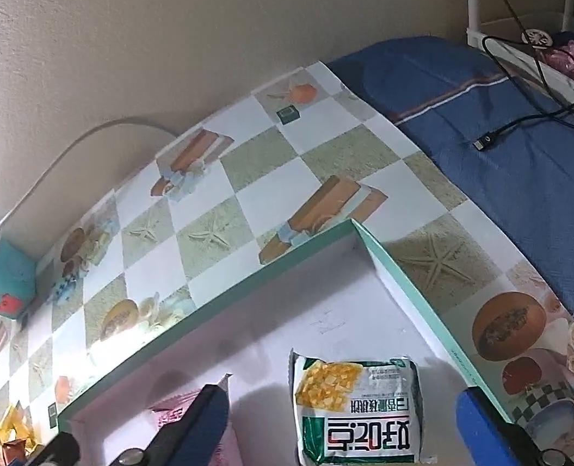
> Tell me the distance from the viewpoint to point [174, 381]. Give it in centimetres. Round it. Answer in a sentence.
The estimated depth of point [174, 381] from the camera is 22 cm.
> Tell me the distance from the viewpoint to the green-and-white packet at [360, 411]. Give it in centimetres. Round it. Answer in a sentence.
The estimated depth of the green-and-white packet at [360, 411] from the camera is 14 cm.
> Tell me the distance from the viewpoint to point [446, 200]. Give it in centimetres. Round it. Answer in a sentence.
The estimated depth of point [446, 200] from the camera is 23 cm.
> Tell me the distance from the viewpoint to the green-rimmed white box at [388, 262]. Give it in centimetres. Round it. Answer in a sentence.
The estimated depth of the green-rimmed white box at [388, 262] from the camera is 19 cm.
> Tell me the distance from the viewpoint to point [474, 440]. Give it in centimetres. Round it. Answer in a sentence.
The estimated depth of point [474, 440] from the camera is 7 cm.
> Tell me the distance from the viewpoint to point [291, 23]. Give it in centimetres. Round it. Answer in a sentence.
The estimated depth of point [291, 23] from the camera is 36 cm.
